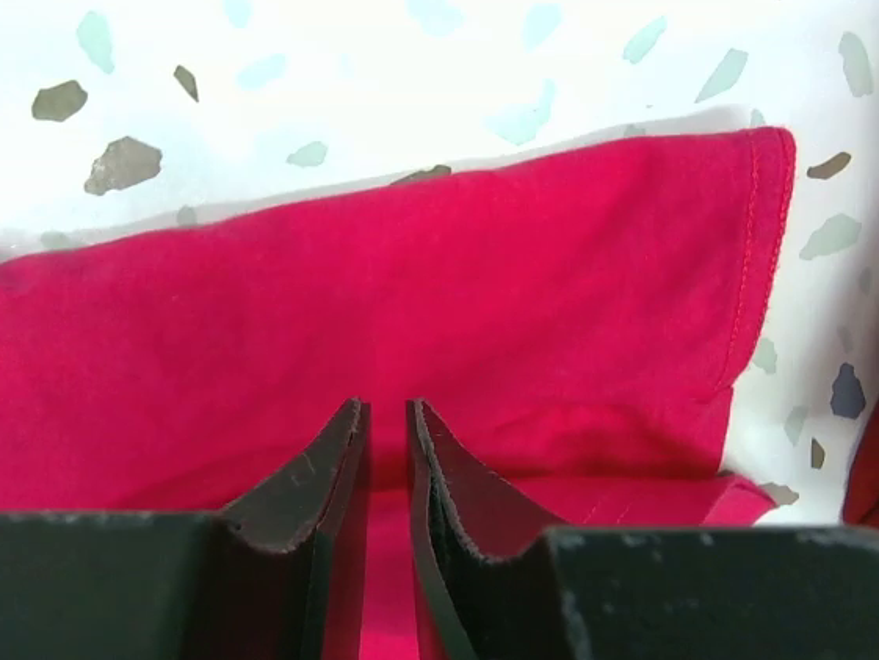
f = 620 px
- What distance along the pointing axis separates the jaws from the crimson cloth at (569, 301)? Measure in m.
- about 0.040 meters
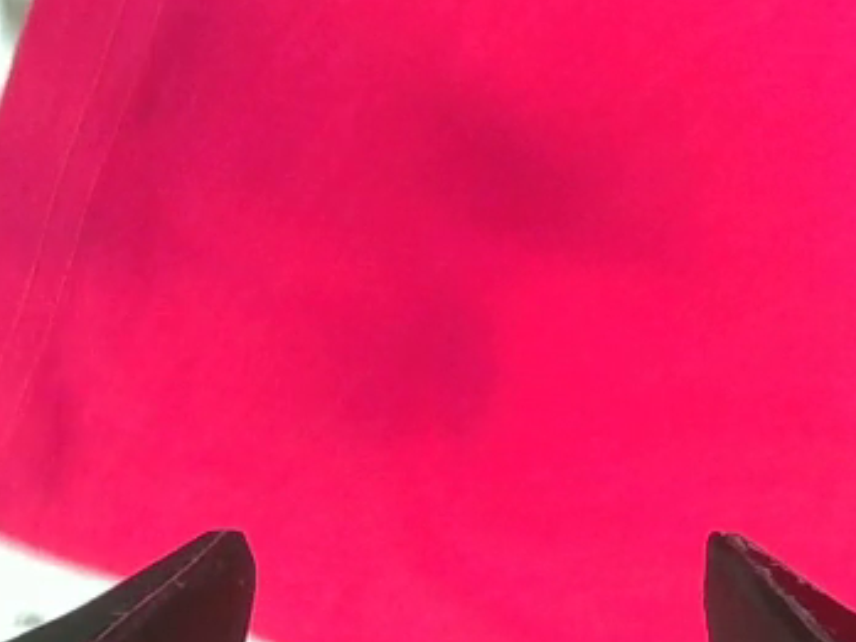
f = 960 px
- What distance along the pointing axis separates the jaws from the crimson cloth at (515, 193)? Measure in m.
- about 0.085 meters
